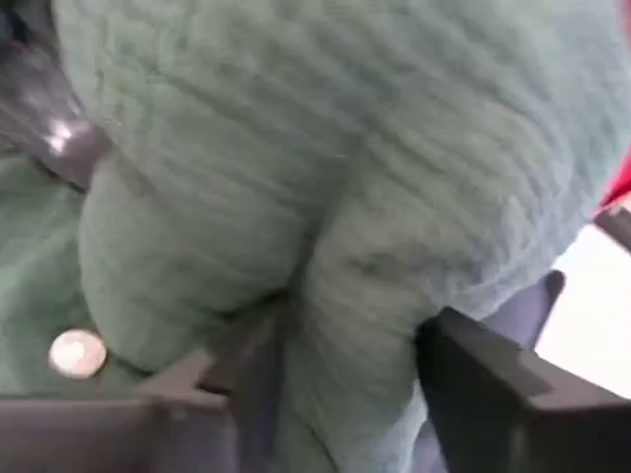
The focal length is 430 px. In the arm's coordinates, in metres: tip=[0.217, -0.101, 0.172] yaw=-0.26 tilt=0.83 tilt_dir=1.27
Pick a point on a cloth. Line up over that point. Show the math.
Cloth: pixel (363, 163)
Spot straight below the gripper: (345, 310)
Gap right in the picture: about -0.002 m
Gap up in the picture: about 0.014 m
Picture right, in the arm's axes = (cos(yaw), sin(yaw)) = (cos(-0.26), sin(-0.26)) = (0.966, -0.257)
Picture up, in the arm's axes = (-sin(yaw), cos(yaw)) = (0.257, 0.966)
Move = gap right * picture right + gap up * picture up = -0.002 * (0.966, -0.257) + 0.014 * (0.257, 0.966) = (0.002, 0.014) m
Target = tip + move = (0.217, -0.101) + (0.002, 0.014) = (0.219, -0.087) m
Distance to move = sqrt(0.002^2 + 0.014^2) = 0.014 m
Lined up already (within 0.02 m)? 0.014 < 0.02, so yes
